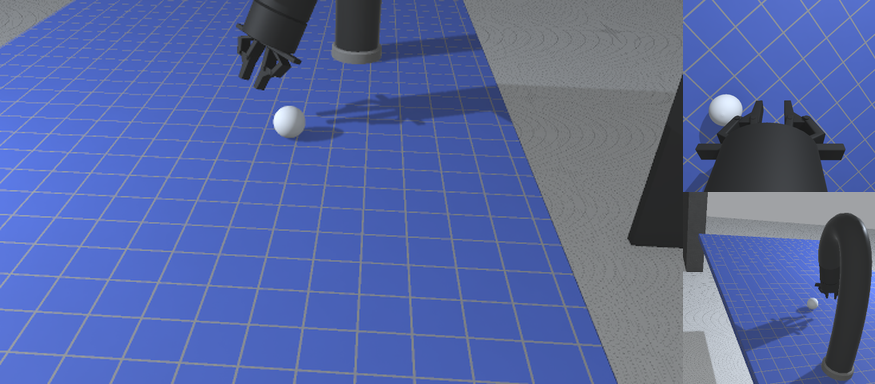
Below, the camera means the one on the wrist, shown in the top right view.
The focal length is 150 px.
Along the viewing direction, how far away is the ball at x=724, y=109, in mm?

178 millimetres.

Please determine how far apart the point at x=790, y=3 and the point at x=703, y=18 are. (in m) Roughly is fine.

0.12 metres.

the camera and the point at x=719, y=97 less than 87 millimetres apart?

No.

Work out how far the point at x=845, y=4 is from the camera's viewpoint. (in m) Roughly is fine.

0.22 metres.

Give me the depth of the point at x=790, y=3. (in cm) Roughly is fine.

21 centimetres.

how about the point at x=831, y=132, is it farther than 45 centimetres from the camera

No.

